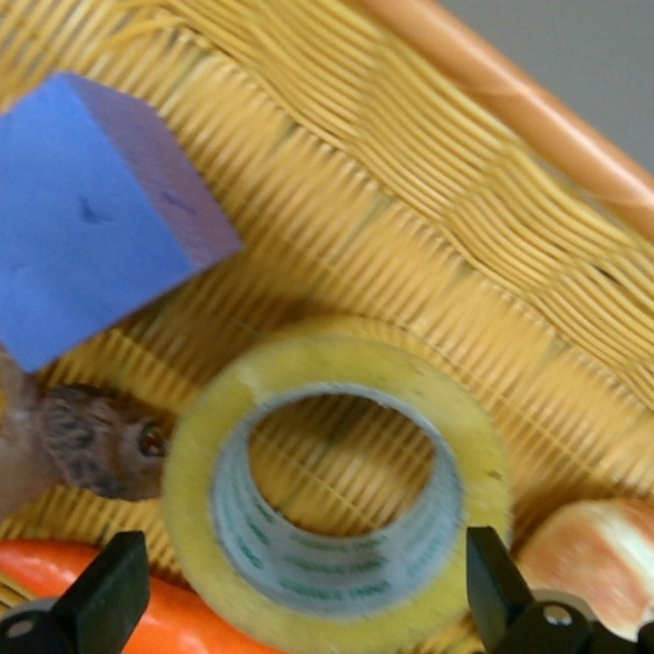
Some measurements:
If air were blown at the croissant @ 615,552 from the photo's middle outward, which way would the croissant @ 615,552 be pushed, right or left? -> right
Of the gripper's right or left sides in the wrist camera view, which one lacks the croissant @ 615,552? -> left
